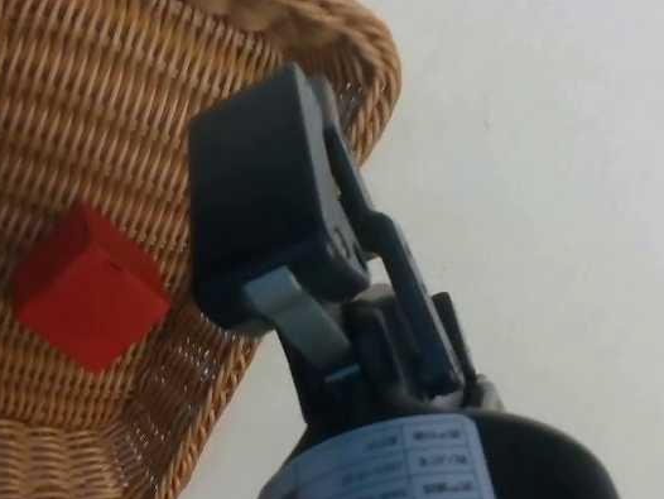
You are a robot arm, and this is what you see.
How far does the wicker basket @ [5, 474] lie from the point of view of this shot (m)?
~0.407 m.
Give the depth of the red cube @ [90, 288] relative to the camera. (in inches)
~13.5 in.
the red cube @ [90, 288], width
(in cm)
~6.8 cm.
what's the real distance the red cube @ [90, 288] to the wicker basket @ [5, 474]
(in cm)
~13.0 cm.
